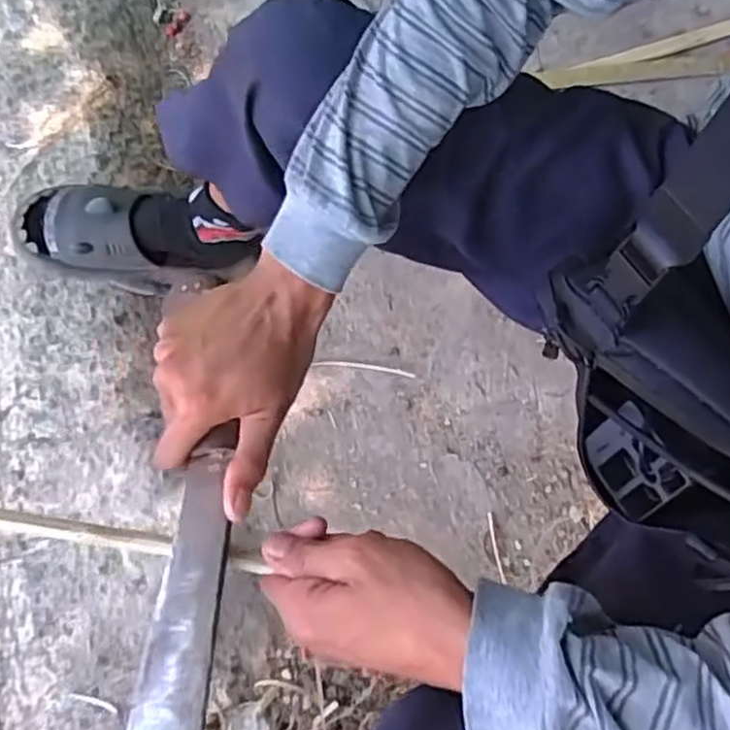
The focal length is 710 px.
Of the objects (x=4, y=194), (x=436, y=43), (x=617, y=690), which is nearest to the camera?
(x=617, y=690)

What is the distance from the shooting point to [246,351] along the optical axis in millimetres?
438

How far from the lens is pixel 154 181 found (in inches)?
40.24

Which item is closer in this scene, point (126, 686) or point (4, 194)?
point (126, 686)

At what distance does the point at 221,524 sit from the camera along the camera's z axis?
1.414 ft

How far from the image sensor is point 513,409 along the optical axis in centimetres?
93.6

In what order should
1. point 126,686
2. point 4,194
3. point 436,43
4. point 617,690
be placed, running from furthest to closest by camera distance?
1. point 4,194
2. point 126,686
3. point 436,43
4. point 617,690

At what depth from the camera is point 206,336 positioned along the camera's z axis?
1.447 ft

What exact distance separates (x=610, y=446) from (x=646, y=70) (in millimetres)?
759

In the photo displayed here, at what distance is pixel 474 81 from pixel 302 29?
0.126 m

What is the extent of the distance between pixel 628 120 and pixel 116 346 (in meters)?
0.679

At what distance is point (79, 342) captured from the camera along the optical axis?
3.054 feet

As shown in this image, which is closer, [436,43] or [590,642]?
[590,642]

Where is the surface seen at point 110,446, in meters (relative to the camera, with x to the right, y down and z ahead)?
(-0.298, 0.088, 0.905)

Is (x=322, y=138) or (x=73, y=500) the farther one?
(x=73, y=500)

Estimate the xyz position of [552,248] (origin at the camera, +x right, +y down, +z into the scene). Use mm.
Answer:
(154, -97, 561)

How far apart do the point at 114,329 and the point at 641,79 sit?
2.656 ft

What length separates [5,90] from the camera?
1.029 m

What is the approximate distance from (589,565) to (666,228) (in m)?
0.301

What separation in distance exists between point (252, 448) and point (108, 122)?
768 millimetres

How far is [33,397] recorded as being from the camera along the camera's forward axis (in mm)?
931

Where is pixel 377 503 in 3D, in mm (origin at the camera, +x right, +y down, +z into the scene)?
(20, 168, 942)

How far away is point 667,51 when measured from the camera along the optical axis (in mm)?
965
